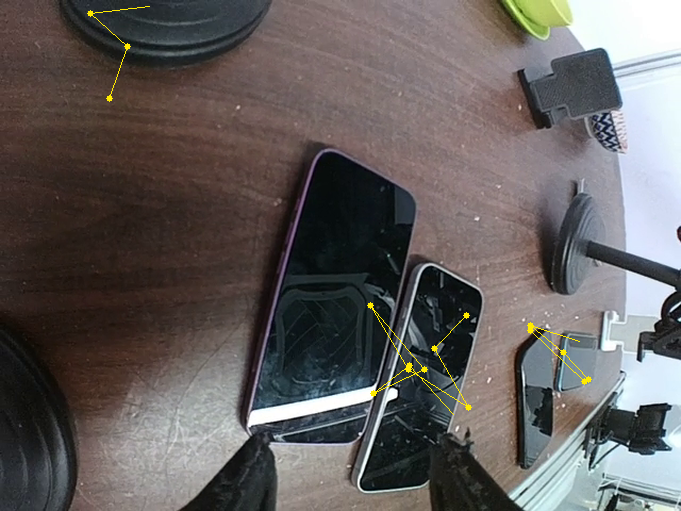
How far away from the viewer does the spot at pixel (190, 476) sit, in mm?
About 135 mm
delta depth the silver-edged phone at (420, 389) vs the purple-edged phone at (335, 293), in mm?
About 36 mm
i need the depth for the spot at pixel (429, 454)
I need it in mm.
About 217 mm
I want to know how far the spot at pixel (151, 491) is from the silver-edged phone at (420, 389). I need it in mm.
About 161 mm
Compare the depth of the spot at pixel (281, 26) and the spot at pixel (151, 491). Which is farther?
The spot at pixel (281, 26)
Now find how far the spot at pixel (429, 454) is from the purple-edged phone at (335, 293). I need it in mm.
About 137 mm
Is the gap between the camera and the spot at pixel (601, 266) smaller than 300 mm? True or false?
False
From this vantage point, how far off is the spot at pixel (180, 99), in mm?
About 135 mm
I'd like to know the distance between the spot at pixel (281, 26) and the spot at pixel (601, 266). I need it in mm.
About 559 mm
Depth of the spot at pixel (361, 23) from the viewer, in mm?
About 195 mm
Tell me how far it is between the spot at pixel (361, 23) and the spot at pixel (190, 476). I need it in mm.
About 272 mm
